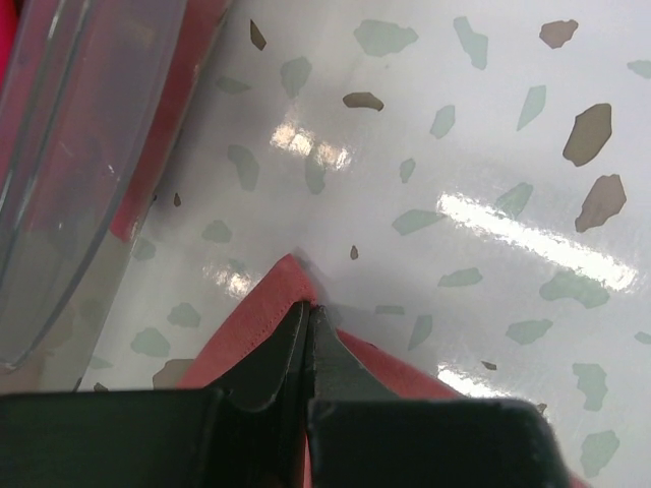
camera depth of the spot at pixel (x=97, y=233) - 0.065 m.
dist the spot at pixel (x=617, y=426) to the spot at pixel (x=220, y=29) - 0.203 m.
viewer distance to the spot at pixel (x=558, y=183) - 0.132 m.
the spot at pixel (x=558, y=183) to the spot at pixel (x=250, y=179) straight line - 0.108 m.
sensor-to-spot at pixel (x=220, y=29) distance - 0.143 m.
